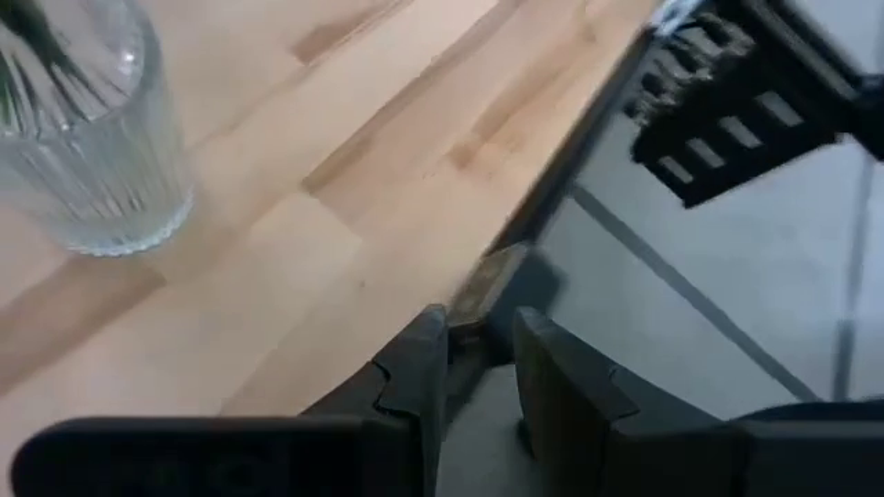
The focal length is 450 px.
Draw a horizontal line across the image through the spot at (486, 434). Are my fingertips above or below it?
above

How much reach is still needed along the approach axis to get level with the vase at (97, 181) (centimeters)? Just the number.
3.5

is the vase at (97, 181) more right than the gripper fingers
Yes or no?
no

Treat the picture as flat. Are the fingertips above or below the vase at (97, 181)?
below

